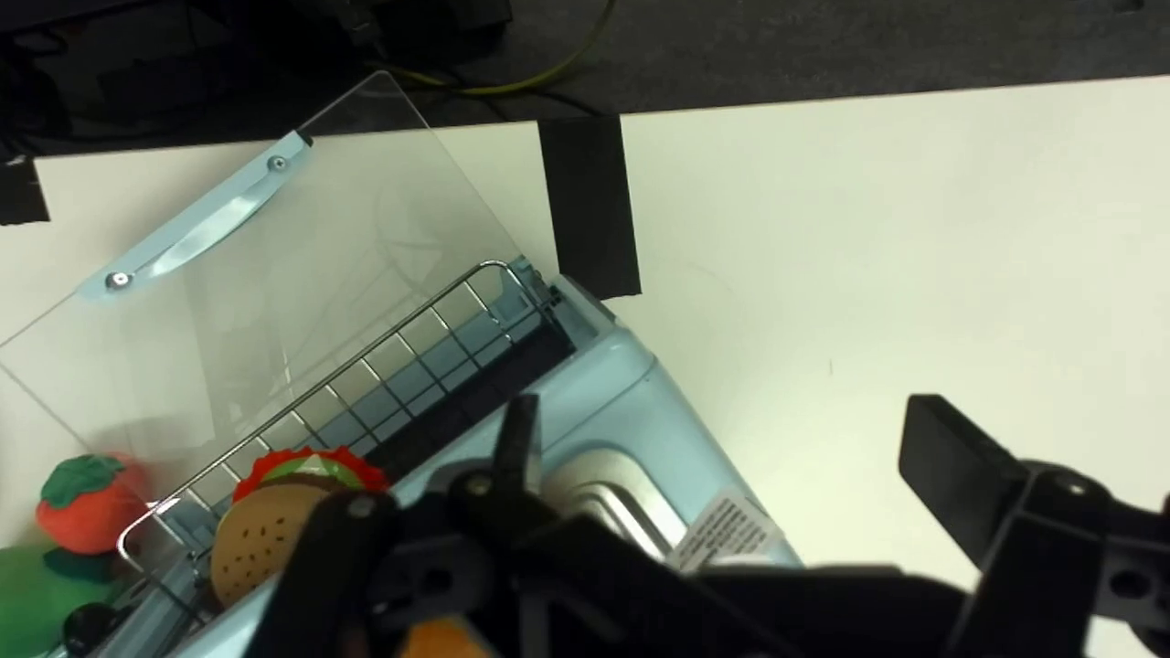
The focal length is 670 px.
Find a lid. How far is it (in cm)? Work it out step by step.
Pixel: (331, 236)
Opposite edges: (61, 422), (451, 161)
Size in the image = √((451 − 61)² + (422 − 161)²) = 469 px
True size ≈ 27.3 cm
Distance = focal length × true size / size in the image = 670 × 27.3 / 469 = 39.0 cm
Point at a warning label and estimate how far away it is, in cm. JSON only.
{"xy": [733, 528], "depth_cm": 19.1}
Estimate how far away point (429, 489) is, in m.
0.12
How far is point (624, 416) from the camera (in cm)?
23.3
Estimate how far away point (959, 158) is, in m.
0.45
